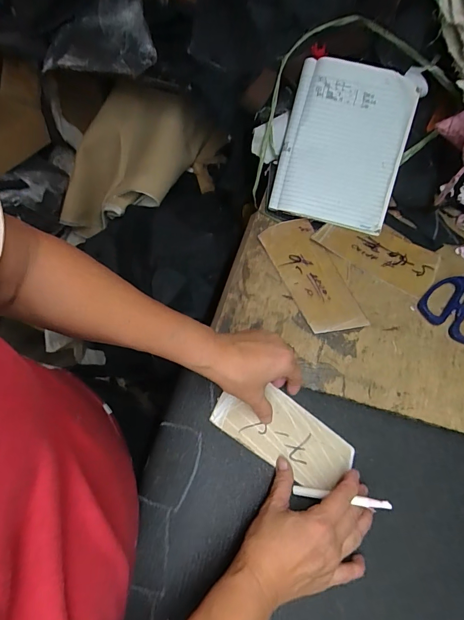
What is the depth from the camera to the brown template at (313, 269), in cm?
47.1
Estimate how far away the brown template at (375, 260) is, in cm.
48.7
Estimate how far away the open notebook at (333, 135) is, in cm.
47.9
